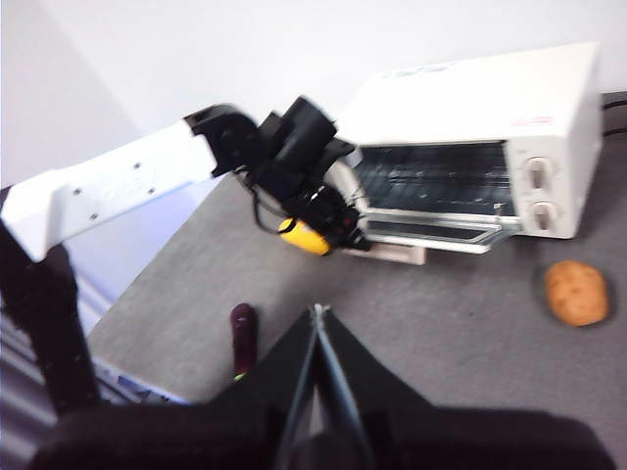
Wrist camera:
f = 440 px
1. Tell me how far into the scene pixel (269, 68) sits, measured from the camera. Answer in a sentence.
The distance from the camera to pixel (269, 68) comes out to 1142 mm.
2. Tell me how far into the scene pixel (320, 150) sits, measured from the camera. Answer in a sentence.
The distance from the camera to pixel (320, 150) comes out to 536 mm.
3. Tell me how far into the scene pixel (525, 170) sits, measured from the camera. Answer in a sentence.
The distance from the camera to pixel (525, 170) comes out to 553 mm.
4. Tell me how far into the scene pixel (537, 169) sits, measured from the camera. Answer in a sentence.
The distance from the camera to pixel (537, 169) comes out to 539 mm.
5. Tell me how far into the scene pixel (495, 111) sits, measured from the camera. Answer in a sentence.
The distance from the camera to pixel (495, 111) comes out to 572 mm.
